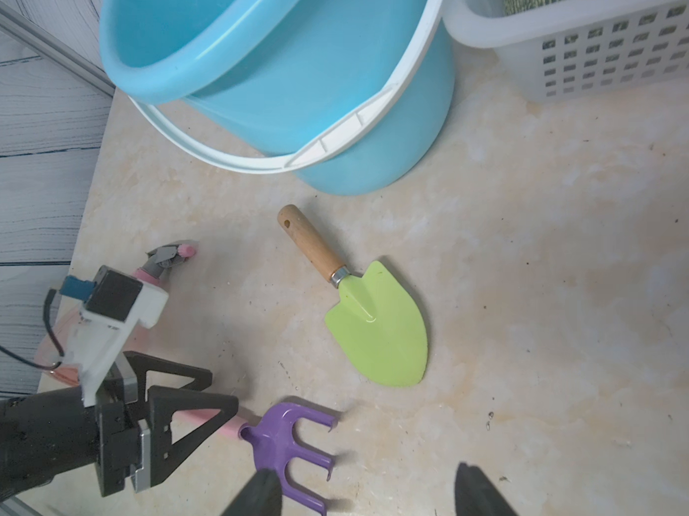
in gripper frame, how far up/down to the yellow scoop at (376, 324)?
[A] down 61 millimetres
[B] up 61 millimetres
A
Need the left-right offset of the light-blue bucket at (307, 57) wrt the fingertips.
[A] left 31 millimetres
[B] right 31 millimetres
A
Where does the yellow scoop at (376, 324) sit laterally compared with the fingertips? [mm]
right 5 millimetres
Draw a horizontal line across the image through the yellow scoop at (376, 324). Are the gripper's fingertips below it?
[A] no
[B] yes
B
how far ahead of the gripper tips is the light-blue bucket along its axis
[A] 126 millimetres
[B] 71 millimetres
A
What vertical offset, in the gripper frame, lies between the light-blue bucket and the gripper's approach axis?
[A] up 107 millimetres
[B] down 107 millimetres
A
